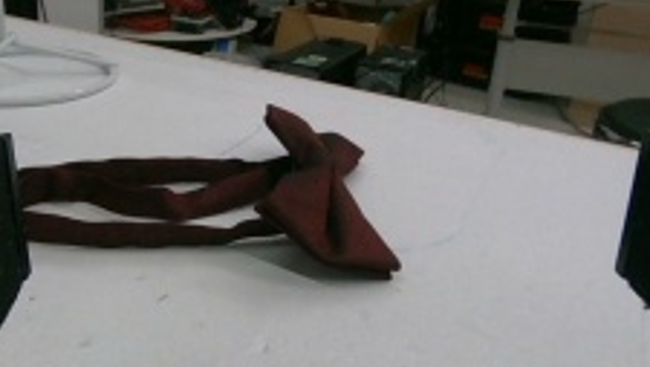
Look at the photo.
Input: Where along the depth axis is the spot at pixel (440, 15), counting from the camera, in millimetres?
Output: 2853 millimetres
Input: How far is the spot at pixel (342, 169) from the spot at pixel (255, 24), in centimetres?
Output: 320.2 centimetres
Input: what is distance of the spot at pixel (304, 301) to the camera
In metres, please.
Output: 0.226 metres
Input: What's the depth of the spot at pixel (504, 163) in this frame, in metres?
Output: 0.363 metres
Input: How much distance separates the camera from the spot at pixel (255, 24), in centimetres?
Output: 337.4 centimetres
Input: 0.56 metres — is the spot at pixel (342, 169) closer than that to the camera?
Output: Yes
